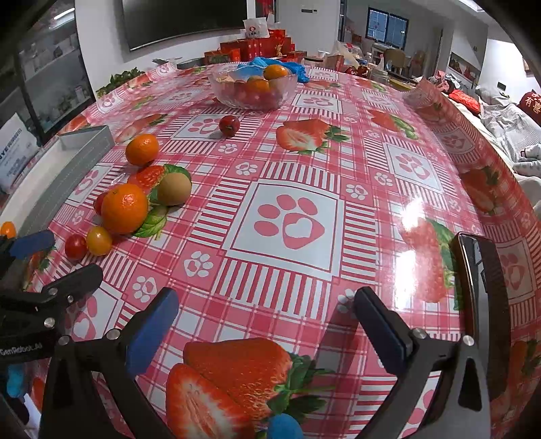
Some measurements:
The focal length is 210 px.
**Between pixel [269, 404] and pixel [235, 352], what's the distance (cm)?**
Around 3.4 cm

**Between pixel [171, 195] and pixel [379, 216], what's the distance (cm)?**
Around 16.0 cm

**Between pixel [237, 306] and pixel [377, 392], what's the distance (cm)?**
Around 9.9 cm

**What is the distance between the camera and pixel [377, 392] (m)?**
Around 0.077 m

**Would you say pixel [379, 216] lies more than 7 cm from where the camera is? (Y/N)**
Y

